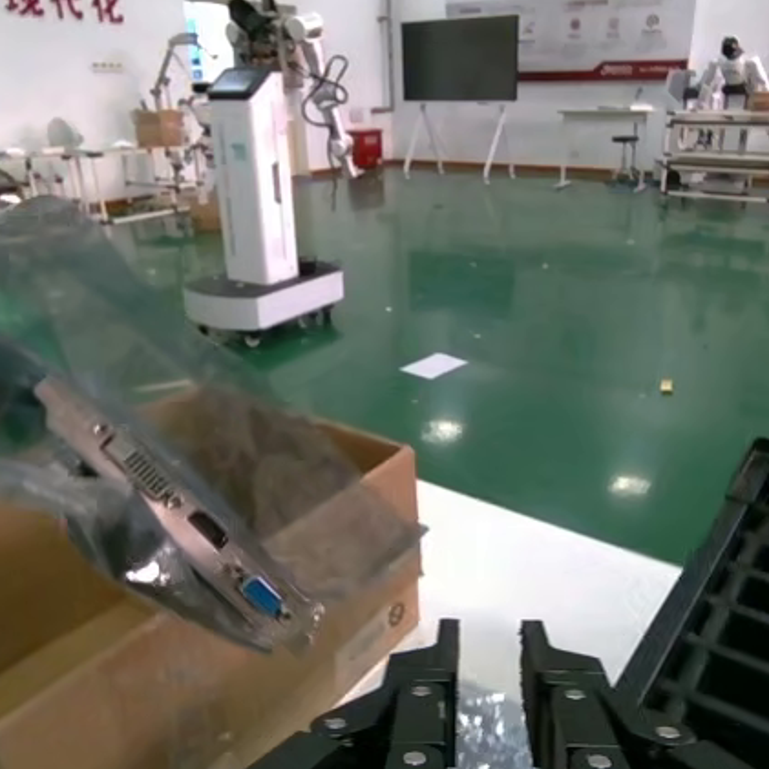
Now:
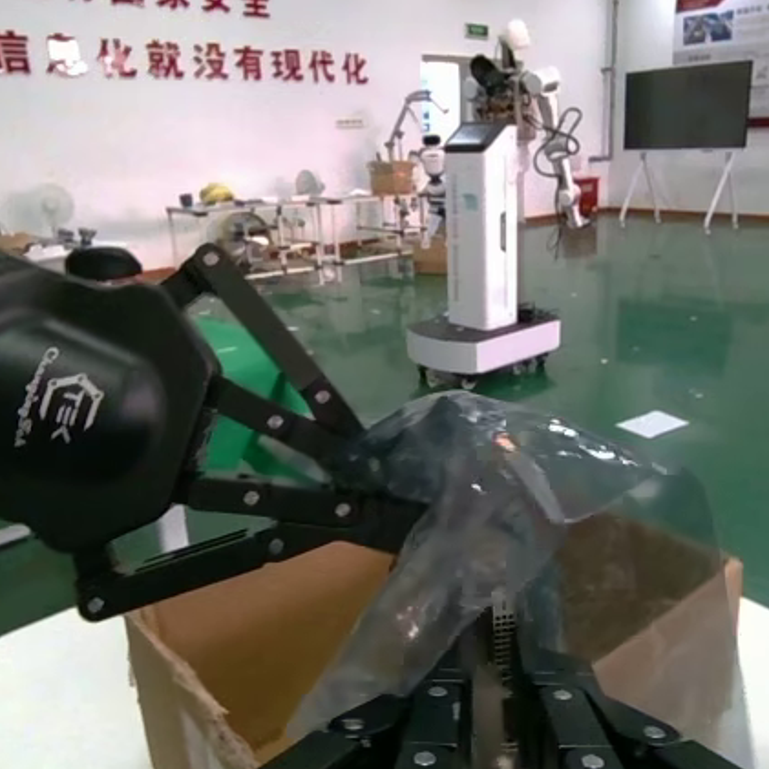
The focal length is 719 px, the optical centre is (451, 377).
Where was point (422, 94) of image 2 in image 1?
[188, 37]
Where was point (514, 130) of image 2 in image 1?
[279, 77]
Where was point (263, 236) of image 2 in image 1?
[13, 194]
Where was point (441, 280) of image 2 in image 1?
[218, 236]
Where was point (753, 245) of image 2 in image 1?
[529, 194]
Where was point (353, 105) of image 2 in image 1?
[109, 46]
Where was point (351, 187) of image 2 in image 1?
[114, 138]
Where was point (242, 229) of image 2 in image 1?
out of view
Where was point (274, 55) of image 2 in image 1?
out of view
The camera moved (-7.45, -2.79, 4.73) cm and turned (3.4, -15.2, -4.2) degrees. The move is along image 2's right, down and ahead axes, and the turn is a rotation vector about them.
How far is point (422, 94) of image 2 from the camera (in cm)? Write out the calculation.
Same point in image 1: (188, 37)
Lens distortion: small
Without the rotation = (188, 37) rotated by (-3.4, 15.2, 4.2) degrees = (415, 94)
Shift in x = 415 - 422 = -7 px, too small to triangulate
Depth ~ 558.2 cm
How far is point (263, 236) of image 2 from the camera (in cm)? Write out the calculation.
Same point in image 1: (13, 194)
Lens distortion: small
Without the rotation = (13, 194) rotated by (-3.4, 15.2, 4.2) degrees = (257, 235)
Shift in x = 257 - 263 = -6 px, too small to triangulate
Depth ~ 498.3 cm
